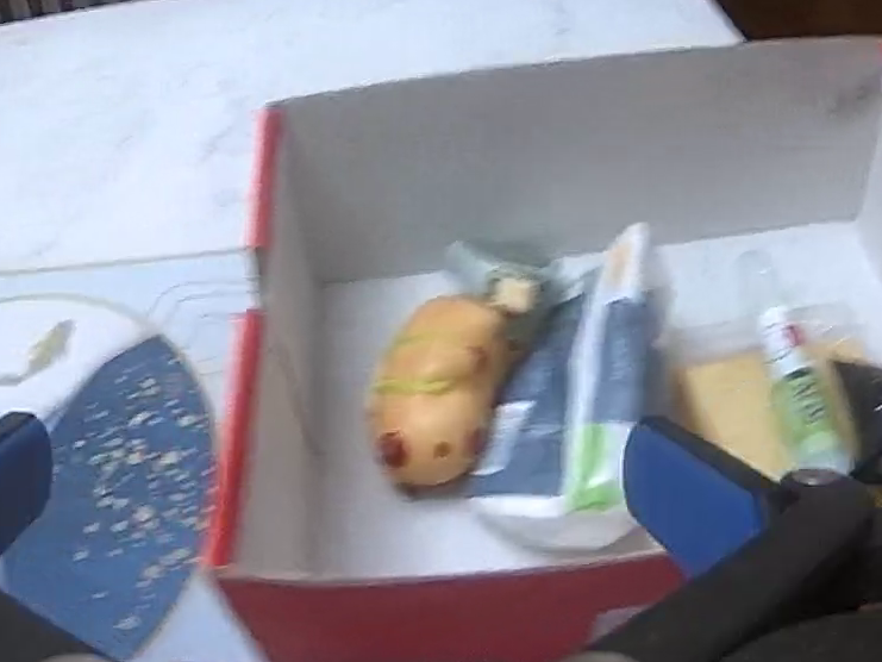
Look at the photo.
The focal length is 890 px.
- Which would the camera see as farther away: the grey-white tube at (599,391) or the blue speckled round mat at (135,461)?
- The blue speckled round mat
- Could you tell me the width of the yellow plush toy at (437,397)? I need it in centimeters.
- Approximately 4.8 cm
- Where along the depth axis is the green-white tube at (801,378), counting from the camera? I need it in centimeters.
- Approximately 29.0 cm
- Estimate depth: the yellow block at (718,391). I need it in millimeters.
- Approximately 318 mm
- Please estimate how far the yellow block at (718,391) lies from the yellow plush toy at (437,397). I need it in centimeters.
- Approximately 11.1 cm
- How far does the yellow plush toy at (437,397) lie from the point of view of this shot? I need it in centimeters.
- Approximately 32.2 cm
